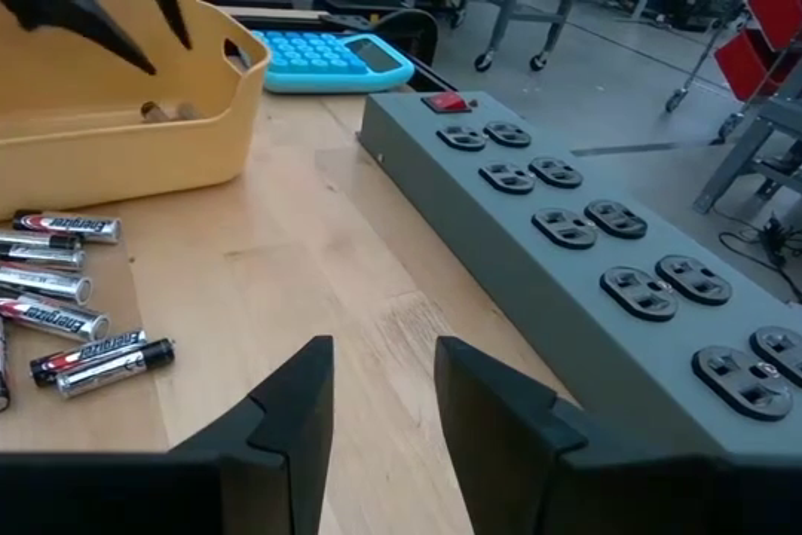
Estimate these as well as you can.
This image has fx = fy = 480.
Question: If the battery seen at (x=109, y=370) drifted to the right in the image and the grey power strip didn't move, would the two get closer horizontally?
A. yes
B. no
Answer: A

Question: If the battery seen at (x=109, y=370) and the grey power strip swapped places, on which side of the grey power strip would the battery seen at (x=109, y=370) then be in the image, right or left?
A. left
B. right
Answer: B

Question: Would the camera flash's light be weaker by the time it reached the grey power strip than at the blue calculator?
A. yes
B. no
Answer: B

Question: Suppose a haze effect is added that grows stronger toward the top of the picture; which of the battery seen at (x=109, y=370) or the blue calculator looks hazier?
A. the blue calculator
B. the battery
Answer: A

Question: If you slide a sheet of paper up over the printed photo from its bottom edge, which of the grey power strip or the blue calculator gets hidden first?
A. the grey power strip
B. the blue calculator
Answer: A

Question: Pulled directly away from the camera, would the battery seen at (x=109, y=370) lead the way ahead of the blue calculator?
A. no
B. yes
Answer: A

